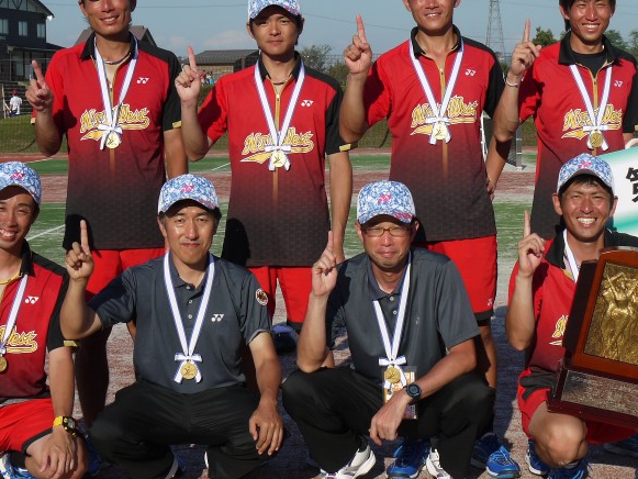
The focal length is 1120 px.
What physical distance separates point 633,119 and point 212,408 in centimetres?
276

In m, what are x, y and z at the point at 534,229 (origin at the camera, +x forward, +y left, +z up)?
(6.40, -1.24, 0.06)

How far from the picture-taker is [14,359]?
17.2 feet

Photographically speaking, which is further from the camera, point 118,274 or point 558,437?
point 118,274

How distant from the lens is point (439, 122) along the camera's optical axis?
5.90 metres

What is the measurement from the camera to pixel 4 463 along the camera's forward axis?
5.33m

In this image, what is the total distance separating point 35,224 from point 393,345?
12766 mm

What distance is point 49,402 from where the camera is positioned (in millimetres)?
5319

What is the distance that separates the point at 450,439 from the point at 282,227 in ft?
5.21

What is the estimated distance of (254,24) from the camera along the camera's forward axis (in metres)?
6.01

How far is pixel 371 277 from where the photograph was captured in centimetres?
536

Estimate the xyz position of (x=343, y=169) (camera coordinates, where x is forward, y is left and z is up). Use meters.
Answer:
(6.29, -0.14, 0.39)

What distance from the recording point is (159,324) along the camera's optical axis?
17.5ft

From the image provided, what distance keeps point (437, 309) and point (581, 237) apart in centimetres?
76

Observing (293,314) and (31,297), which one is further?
(293,314)

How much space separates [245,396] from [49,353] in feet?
2.95

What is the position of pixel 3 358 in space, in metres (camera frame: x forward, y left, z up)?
(5.24, 1.44, -0.55)

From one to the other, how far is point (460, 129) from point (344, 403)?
5.37 ft

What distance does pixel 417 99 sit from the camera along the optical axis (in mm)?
5930

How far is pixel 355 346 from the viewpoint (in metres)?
5.38
